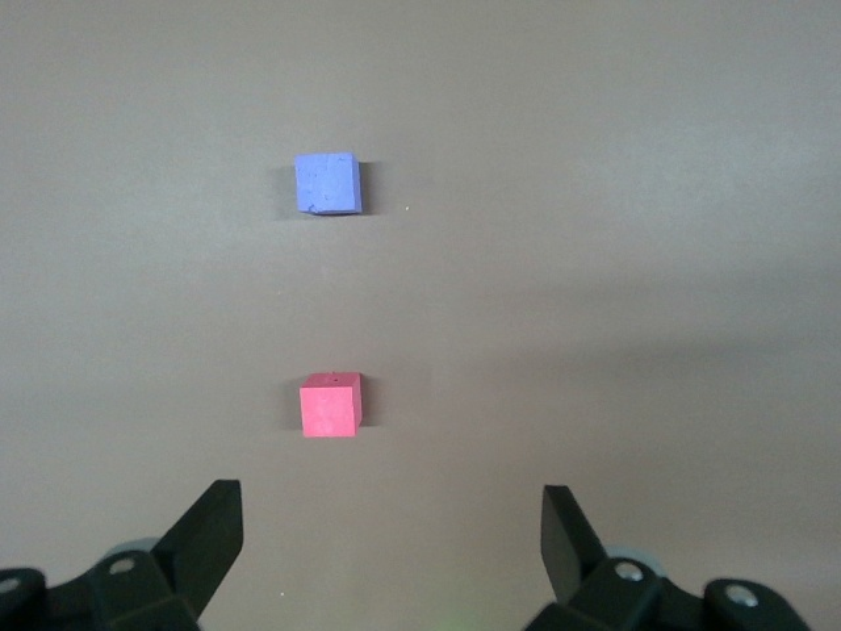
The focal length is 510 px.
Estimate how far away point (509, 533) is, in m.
0.664
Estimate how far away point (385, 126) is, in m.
0.581
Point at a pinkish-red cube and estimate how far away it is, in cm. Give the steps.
Location: (330, 404)
Opposite edges: (333, 372), (333, 437)
Apparent size = 437 - 372 = 65 px
Actual size: about 7.6 cm
Depth = focal length * actual size / apparent size = 510 * 7.6 / 65 = 59.6 cm
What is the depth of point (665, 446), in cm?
64.3
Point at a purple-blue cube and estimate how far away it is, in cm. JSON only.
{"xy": [326, 182], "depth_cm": 53.3}
